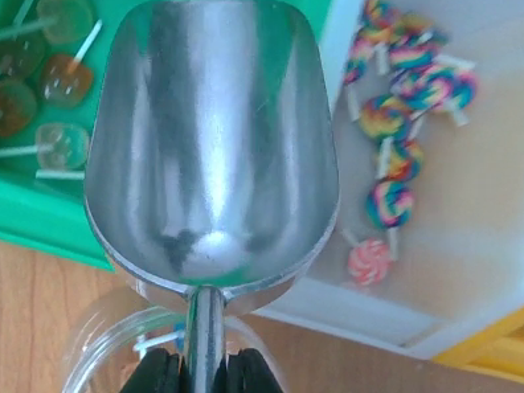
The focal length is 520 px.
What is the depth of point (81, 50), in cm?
22.1
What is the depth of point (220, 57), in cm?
13.0
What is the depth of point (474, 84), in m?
0.251
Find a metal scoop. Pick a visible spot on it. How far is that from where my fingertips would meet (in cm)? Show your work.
Where the fingertips would meet: at (206, 377), depth ≈ 9.5 cm
Metal scoop: at (213, 174), depth ≈ 11.7 cm
Forward = object depth − fingertip depth = 11.7 − 9.5 = 2.2 cm
Right of the fingertips ≈ 0.2 cm
Down from the fingertips ≈ -3.8 cm
Distance = √(forward² + right² + down²) = √(2.2² + 0.2² + (-3.8)²) = 4.4 cm
